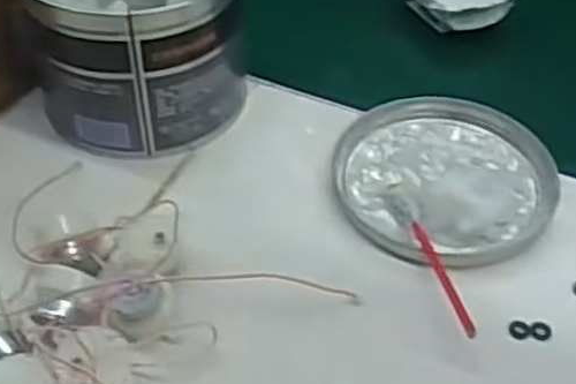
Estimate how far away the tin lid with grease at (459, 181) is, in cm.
47.5
